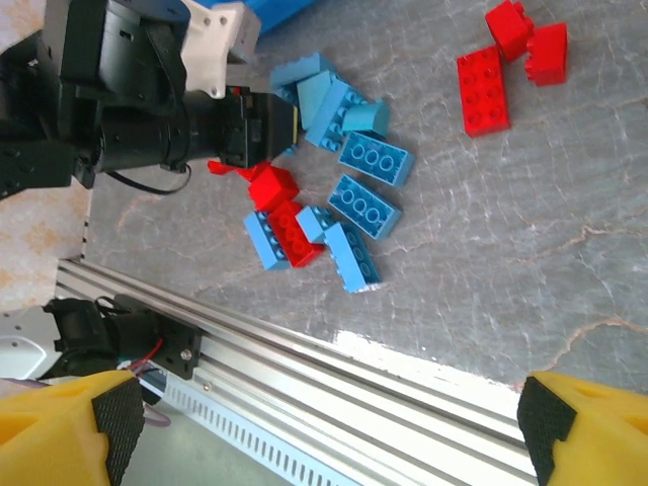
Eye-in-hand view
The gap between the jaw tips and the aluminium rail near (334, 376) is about 0.321 meters.
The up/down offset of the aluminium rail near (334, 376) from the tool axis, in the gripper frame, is 0.225 meters down.
